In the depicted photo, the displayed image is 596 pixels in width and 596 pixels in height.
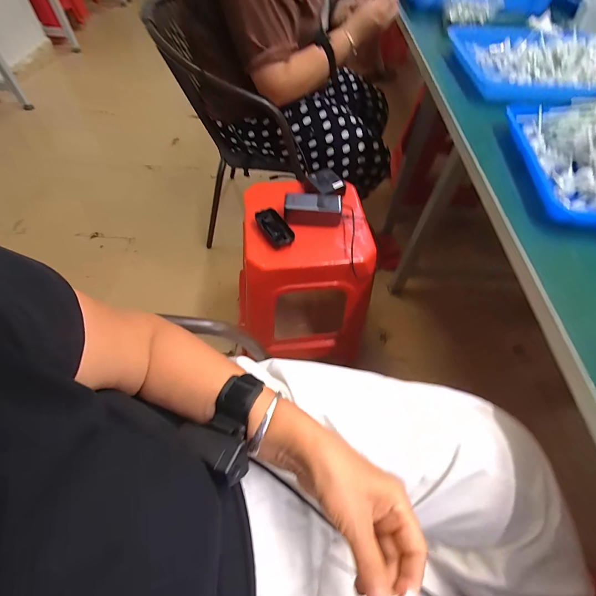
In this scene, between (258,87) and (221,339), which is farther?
(258,87)

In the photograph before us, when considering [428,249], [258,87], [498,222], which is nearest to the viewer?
[498,222]

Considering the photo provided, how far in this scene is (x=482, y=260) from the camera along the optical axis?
1.162 m

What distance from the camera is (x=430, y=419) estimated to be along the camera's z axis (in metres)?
0.365

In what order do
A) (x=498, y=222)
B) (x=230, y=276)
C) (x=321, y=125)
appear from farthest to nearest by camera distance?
(x=230, y=276) → (x=321, y=125) → (x=498, y=222)

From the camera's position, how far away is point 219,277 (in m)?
1.369

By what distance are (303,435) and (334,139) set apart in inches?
34.76

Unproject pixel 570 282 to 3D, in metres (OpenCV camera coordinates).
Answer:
(0.330, -0.019, 0.382)

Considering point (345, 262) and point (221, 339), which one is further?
point (345, 262)

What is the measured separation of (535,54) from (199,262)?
4.057ft

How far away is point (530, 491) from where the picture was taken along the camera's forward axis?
0.315m

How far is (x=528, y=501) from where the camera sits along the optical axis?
0.316 m

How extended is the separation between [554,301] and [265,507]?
417 mm

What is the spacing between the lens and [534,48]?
60.9 cm

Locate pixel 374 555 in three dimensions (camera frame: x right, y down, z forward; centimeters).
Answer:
(5.6, 19.1, 23.4)

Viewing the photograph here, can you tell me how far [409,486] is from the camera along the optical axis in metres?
0.339

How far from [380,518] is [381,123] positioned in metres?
1.305

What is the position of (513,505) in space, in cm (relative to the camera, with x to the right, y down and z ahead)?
(21.4, 20.7, 31.4)

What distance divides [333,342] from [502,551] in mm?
607

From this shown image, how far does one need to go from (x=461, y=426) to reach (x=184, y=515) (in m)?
0.286

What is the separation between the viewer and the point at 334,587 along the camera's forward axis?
1.073 ft

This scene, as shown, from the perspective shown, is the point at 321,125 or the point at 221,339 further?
the point at 321,125

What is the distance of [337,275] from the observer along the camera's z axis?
0.702 meters
